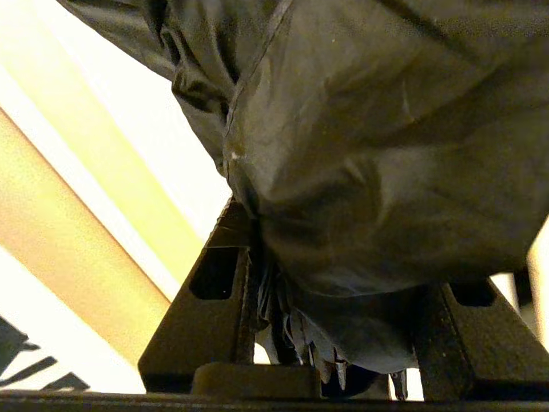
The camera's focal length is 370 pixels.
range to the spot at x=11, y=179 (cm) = 15.5
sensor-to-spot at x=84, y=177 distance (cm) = 19.1
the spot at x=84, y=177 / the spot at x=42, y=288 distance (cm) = 6.5
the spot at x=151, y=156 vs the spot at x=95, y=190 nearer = spot at x=95, y=190
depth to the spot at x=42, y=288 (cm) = 14.5
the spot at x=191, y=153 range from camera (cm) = 24.4
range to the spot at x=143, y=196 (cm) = 23.2
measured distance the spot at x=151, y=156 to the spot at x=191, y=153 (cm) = 2.6
